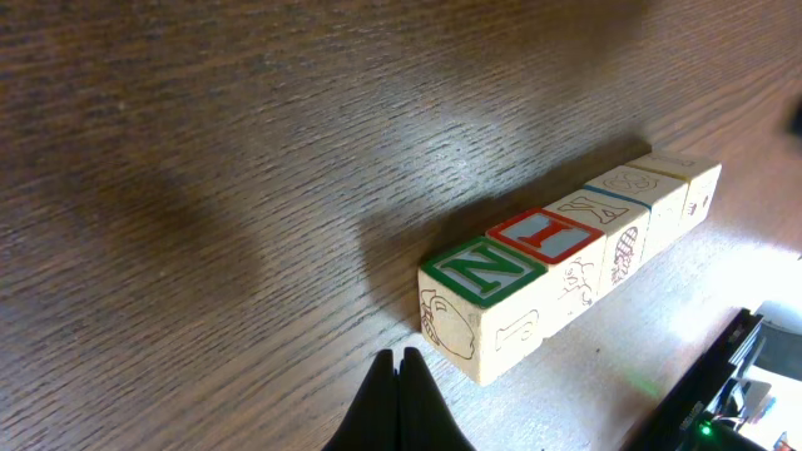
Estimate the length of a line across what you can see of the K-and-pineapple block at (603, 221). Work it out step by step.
Actual span ≈ 3.8 cm
Edge pixels: (584, 189), (633, 271)
Span in pixels = √((633 − 584)² + (271 − 189)²) = 96 px
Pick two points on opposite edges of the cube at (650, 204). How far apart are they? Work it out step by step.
Actual span ≈ 3.9 cm
Edge pixels: (621, 167), (676, 237)
Span in pixels = √((676 − 621)² + (237 − 167)²) = 89 px
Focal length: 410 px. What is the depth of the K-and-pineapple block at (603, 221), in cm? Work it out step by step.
Depth = focal length × actual span ÷ span in pixels = 410 × 3.8 ÷ 96 = 16.2 cm
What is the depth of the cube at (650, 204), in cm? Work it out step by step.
Depth = focal length × actual span ÷ span in pixels = 410 × 3.9 ÷ 89 = 18.0 cm
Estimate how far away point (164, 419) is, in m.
0.098
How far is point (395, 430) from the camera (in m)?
0.066
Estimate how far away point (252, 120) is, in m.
0.087
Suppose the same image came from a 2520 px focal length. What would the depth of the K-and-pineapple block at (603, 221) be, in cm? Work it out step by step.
Depth = focal length × actual span ÷ span in pixels = 2520 × 3.8 ÷ 96 = 99.8 cm
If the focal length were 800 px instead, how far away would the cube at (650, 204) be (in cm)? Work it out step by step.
Depth = focal length × actual span ÷ span in pixels = 800 × 3.9 ÷ 89 = 35.1 cm
